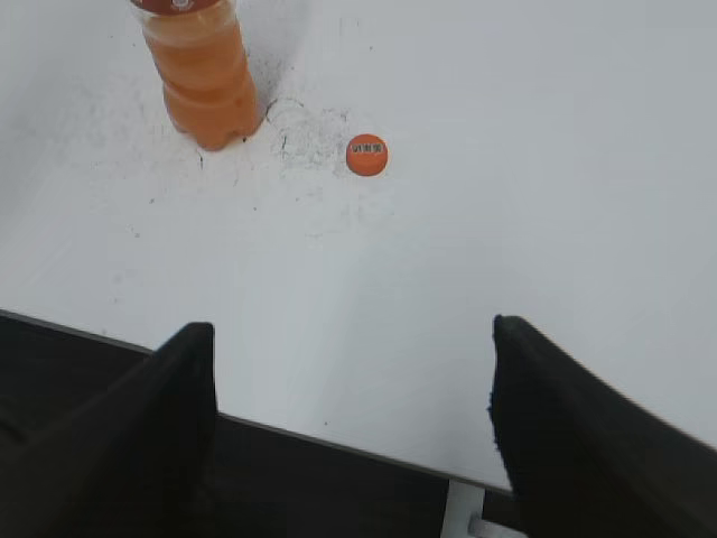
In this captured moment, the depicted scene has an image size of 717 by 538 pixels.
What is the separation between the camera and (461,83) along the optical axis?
1.368 ft

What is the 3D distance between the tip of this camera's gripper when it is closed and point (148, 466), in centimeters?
4.9

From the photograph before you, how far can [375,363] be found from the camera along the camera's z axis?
12.37 inches

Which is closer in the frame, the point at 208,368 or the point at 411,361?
the point at 208,368

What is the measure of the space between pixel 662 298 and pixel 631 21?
0.24 meters

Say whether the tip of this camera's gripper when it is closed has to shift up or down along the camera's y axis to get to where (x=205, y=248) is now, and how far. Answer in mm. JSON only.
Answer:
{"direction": "up", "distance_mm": 26}

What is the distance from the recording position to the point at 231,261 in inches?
13.46

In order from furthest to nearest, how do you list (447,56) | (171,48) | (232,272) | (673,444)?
1. (447,56)
2. (232,272)
3. (171,48)
4. (673,444)

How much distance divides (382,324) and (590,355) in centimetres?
12.1

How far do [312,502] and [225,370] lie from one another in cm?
73.7

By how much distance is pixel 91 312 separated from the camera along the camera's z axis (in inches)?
12.72

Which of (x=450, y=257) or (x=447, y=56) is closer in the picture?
(x=450, y=257)

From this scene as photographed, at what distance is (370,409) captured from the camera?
30.2 centimetres

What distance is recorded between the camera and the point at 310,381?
0.31 meters

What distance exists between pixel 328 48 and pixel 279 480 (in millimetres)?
774

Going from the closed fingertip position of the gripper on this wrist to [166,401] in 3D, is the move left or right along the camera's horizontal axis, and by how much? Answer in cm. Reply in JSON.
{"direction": "left", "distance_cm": 3.1}

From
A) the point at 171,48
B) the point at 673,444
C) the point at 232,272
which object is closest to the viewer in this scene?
the point at 673,444

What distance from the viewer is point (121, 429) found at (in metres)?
0.08

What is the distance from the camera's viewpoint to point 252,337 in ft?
1.05

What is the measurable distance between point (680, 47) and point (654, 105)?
0.229 feet

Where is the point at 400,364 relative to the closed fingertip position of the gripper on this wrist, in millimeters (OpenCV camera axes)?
(24, 41, 193)

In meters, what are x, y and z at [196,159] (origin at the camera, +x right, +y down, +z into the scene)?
(-0.113, -0.061, 0.378)

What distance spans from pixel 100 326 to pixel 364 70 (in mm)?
259

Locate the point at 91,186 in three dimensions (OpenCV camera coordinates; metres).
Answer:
(-0.178, -0.041, 0.365)

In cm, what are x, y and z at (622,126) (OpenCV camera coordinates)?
(18.8, -8.8, 39.9)

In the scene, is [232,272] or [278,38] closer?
[232,272]

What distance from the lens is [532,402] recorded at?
9.6 centimetres
